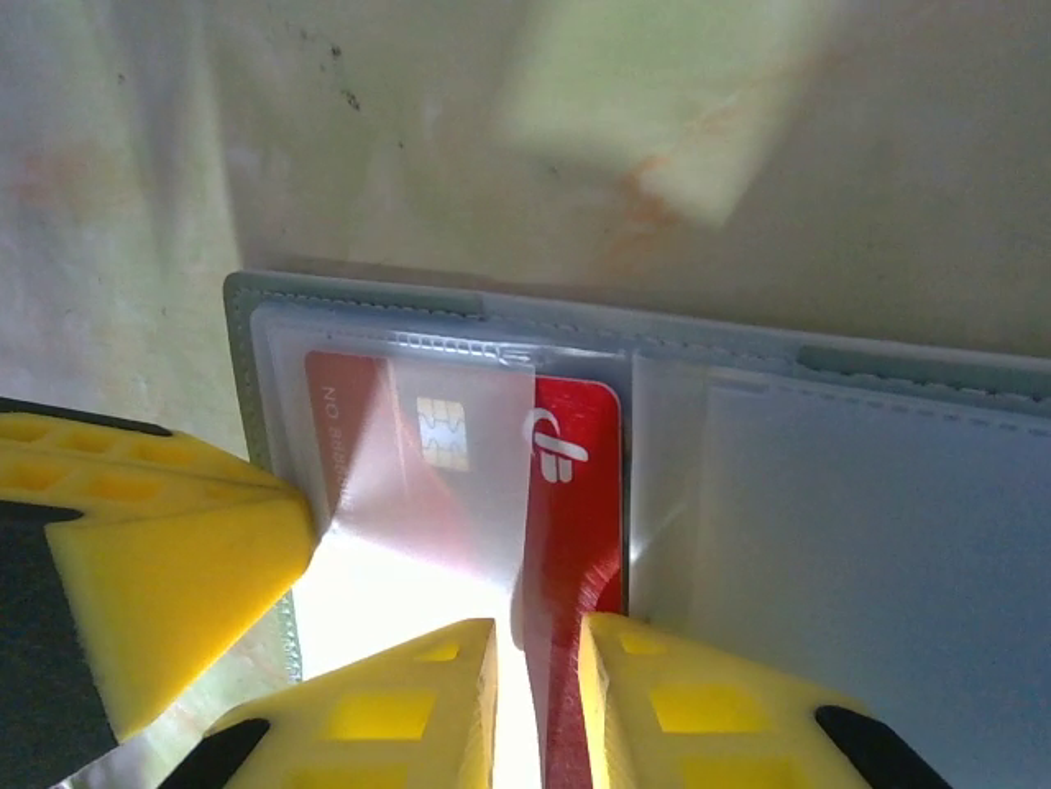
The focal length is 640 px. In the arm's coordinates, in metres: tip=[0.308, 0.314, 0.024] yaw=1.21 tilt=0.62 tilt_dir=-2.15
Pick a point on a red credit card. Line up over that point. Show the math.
Red credit card: at (406, 456)
Spot straight below the gripper: (557, 630)
Offset right in the picture ≈ -0.027 m
Offset up in the picture ≈ 0.023 m
Picture right, in the arm's axes = (cos(yaw), sin(yaw)) = (cos(1.21), sin(1.21)) = (0.353, 0.936)
Picture up, in the arm's axes = (-sin(yaw), cos(yaw)) = (-0.936, 0.353)
Move = offset right * picture right + offset up * picture up = -0.027 * (0.353, 0.936) + 0.023 * (-0.936, 0.353) = (-0.031, -0.017) m
Goal = tip + move = (0.308, 0.314) + (-0.031, -0.017) = (0.277, 0.297) m
Length of the move = sqrt((-0.031)^2 + (-0.017)^2) = 0.035 m
Already lined up (within 0.02 m)? 0.035 >= 0.02, so no
